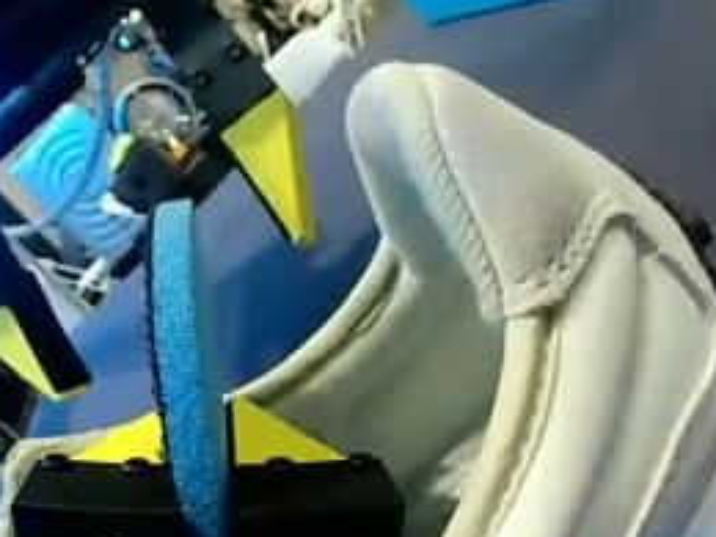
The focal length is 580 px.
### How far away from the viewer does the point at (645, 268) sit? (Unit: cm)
8.3 cm

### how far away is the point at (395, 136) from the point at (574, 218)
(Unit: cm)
3.2 cm

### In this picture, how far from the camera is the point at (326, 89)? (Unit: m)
0.760 m

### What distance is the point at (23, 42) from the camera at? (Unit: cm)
14.9 cm

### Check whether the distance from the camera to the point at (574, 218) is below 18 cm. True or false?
true

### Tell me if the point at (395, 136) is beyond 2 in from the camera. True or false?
true

